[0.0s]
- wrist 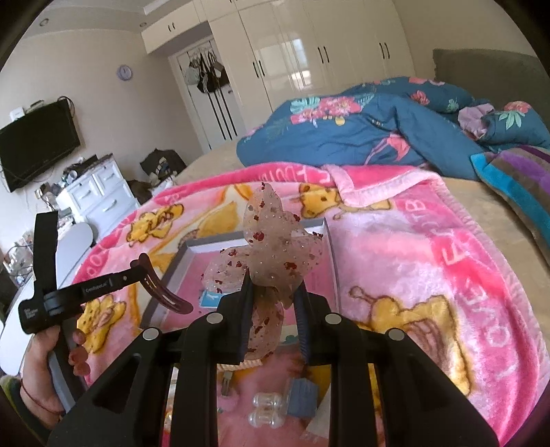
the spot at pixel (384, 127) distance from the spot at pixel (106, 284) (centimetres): 65.4
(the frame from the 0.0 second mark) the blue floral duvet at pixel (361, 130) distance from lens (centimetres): 49.9
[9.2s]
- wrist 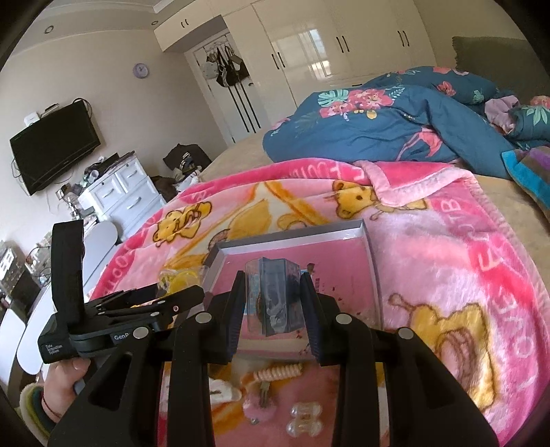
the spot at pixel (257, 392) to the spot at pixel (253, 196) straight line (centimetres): 50.8
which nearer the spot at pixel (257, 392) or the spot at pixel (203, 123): spot at pixel (257, 392)
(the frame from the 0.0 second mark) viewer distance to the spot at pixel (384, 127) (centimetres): 47.6
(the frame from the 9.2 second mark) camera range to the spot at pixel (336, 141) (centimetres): 49.7
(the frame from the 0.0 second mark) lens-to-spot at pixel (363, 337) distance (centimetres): 6.7
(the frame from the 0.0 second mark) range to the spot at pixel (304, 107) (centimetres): 59.2
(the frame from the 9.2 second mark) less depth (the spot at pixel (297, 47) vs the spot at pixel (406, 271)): spot at pixel (406, 271)
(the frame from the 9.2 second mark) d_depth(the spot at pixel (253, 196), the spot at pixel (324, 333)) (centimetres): 54.1
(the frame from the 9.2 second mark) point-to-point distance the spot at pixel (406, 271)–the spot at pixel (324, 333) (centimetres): 26.0
